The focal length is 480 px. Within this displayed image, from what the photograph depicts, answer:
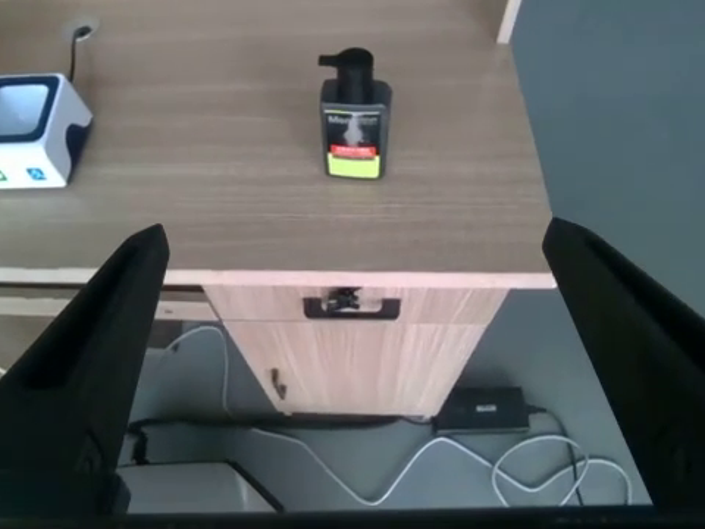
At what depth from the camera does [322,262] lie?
1.496ft

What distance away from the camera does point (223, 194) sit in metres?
0.496

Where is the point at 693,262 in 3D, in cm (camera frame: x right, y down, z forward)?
(89.6, -0.6, 132.9)

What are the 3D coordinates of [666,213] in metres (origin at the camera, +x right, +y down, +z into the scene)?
(0.879, -0.143, 1.413)

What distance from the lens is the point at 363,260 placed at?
18.03 inches

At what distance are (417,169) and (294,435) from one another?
753mm

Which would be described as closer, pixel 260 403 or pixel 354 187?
pixel 354 187

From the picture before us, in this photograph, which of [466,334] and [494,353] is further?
[494,353]

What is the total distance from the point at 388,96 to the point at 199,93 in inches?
10.73

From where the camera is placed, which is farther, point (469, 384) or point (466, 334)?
point (469, 384)

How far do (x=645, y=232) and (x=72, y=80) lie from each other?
1.408 m

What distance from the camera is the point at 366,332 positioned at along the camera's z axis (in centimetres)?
61.7

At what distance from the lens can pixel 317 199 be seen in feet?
1.619

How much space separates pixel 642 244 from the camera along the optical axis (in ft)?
4.437

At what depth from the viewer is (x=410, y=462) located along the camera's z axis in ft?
3.403

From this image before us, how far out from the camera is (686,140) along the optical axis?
156.5 centimetres

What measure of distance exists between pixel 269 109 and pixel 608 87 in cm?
154.0

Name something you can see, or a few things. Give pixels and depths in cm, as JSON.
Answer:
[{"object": "black pump bottle", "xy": [356, 125], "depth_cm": 43.8}]
